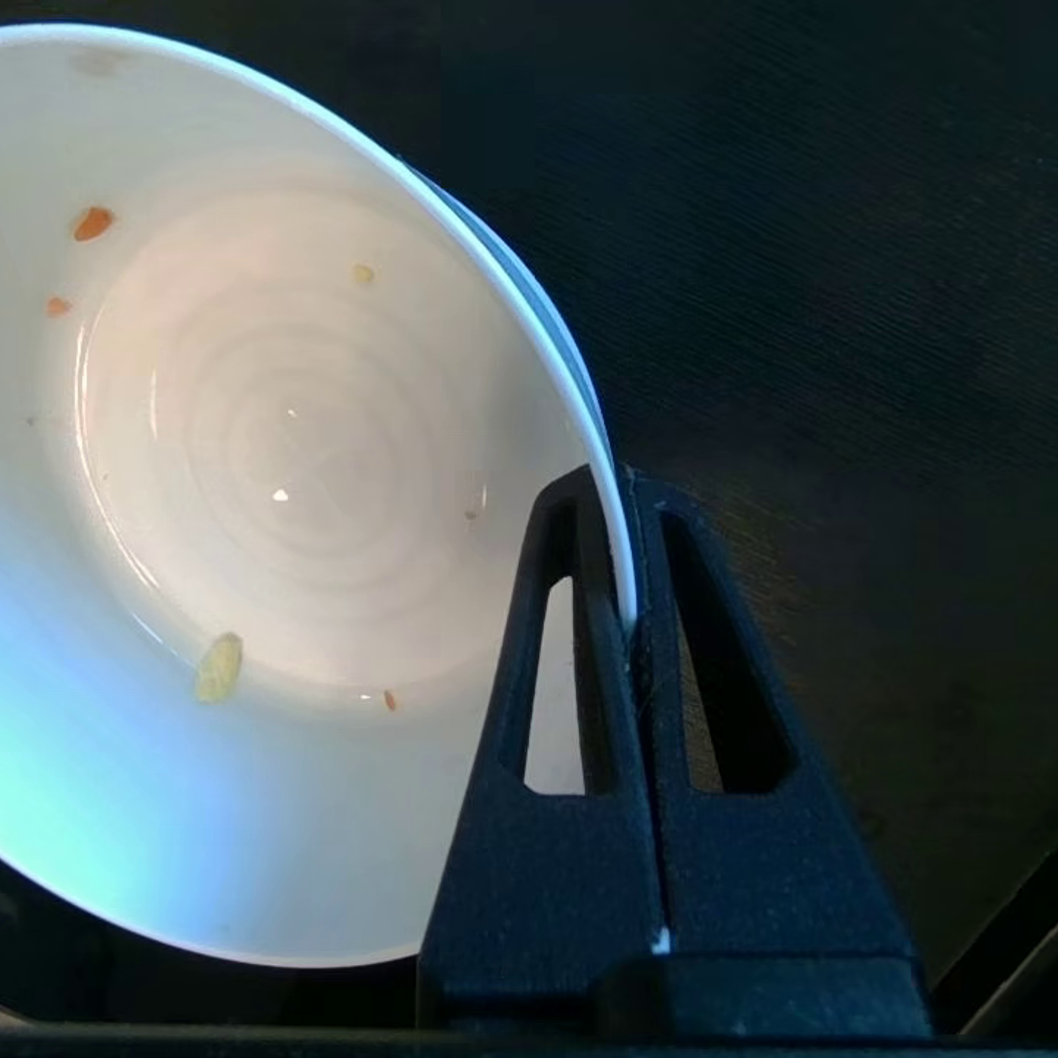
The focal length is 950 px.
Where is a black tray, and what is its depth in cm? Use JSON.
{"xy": [992, 368], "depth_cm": 15.8}
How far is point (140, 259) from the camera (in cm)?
14.9
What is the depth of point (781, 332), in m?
0.162
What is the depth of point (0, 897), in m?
0.241
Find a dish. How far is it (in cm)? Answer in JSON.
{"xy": [36, 587], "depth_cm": 16.3}
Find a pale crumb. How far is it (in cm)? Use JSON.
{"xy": [218, 664], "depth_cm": 17.6}
